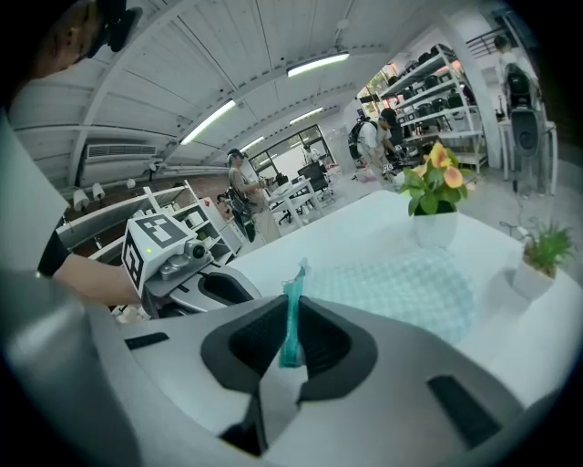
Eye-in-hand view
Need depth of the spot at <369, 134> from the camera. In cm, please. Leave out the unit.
142.4

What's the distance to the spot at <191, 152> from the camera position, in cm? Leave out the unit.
293.7

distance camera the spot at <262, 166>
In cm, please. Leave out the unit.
484.4

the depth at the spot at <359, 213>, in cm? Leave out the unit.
39.5

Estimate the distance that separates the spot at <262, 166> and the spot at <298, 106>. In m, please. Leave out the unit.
2.408

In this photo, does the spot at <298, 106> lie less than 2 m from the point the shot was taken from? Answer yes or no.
No

